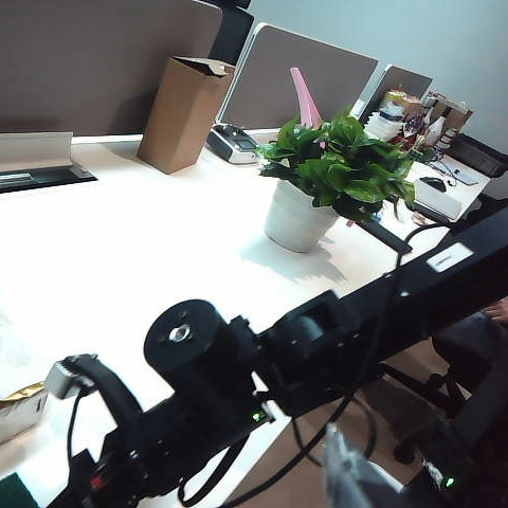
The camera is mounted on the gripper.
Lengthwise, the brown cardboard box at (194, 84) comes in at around 10 inches.
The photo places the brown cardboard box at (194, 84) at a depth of 40 inches.
